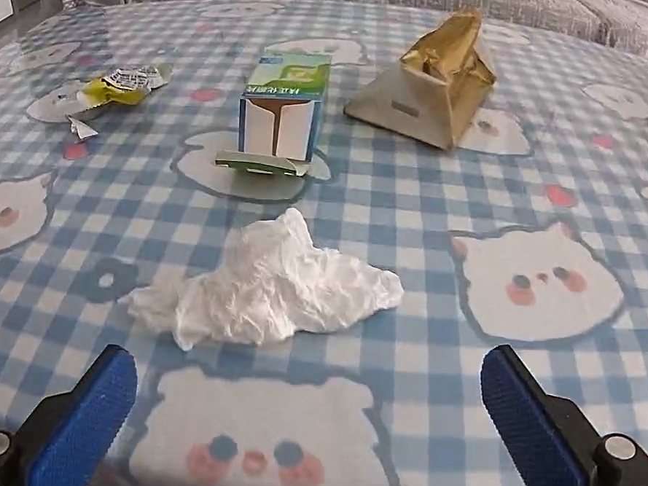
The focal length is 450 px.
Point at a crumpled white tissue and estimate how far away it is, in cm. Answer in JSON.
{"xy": [268, 285], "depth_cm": 17.9}
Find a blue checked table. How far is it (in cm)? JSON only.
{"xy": [448, 208], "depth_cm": 25.9}
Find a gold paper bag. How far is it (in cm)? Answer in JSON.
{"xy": [437, 83], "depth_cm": 26.9}
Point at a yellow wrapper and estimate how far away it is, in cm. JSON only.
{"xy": [125, 87], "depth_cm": 31.4}
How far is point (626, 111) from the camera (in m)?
0.383
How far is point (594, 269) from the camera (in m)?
0.223
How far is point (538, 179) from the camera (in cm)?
28.3
